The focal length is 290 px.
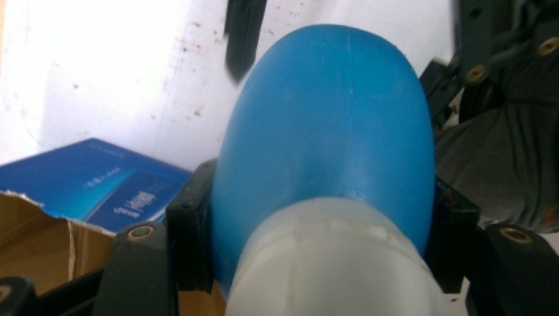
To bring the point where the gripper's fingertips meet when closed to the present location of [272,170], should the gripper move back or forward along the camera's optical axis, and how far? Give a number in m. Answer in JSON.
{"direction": "back", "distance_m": 0.042}

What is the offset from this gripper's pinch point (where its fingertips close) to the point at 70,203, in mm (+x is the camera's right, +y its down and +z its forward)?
(-189, 31, 129)

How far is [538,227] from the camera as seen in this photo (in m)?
0.447

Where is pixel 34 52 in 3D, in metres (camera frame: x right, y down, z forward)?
(-0.298, -0.130, 0.346)

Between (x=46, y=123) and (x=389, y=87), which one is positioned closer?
(x=389, y=87)

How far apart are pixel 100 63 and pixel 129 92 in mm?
47

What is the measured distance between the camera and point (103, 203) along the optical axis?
10.17 inches

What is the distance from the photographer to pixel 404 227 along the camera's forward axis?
0.231ft

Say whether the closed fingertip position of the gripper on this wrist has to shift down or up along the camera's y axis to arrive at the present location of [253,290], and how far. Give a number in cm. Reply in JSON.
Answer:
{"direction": "down", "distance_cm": 1.6}

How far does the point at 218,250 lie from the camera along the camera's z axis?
7.8 cm

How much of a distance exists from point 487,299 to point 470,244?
0.014m

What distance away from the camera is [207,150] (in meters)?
0.377

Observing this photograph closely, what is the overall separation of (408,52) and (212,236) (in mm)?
335

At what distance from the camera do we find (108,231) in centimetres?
23.0

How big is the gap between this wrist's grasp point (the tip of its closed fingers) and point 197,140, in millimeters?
286

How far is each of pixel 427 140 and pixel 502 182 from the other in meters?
0.480

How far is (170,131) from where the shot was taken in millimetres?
370

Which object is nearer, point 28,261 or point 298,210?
point 298,210

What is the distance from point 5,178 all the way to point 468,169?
0.579 m

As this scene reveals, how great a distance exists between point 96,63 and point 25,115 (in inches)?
4.94

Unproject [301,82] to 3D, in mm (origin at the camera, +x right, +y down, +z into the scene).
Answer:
(6, -20, 76)

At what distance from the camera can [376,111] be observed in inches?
2.88

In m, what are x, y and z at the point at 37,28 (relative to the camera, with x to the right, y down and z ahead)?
(-0.288, -0.155, 0.338)

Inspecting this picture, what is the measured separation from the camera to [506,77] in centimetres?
45.5

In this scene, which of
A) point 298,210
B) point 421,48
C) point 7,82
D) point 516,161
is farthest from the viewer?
point 516,161

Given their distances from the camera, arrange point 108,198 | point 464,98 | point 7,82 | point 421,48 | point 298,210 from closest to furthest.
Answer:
point 298,210 → point 108,198 → point 421,48 → point 7,82 → point 464,98

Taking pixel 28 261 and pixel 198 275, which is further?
pixel 28 261
